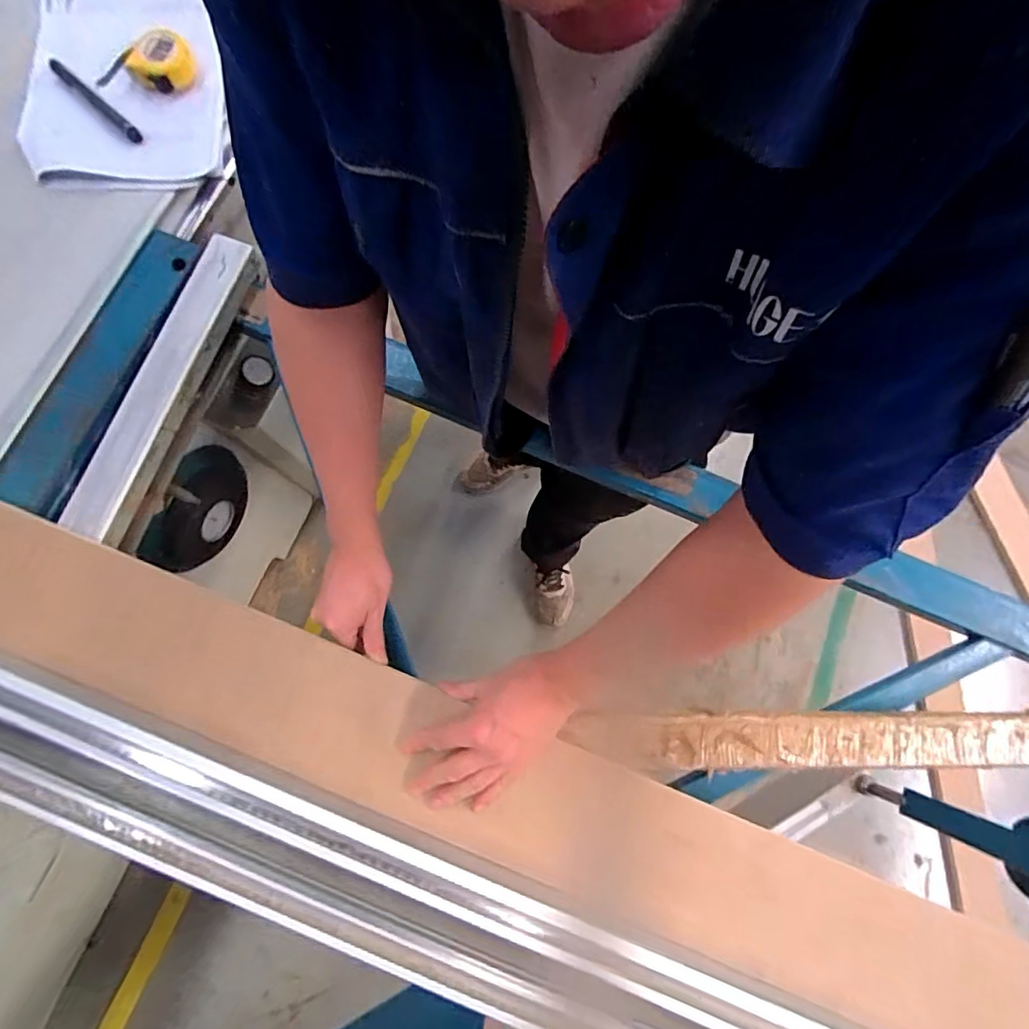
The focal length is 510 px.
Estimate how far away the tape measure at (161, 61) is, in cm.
62.3
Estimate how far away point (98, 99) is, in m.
0.616
